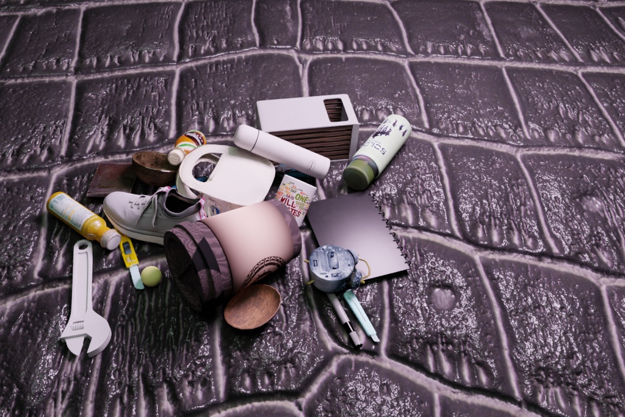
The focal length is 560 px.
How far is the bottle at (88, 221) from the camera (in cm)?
118.5
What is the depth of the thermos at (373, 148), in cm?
134.2
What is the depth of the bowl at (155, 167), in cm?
128.0
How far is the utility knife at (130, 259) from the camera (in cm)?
116.2
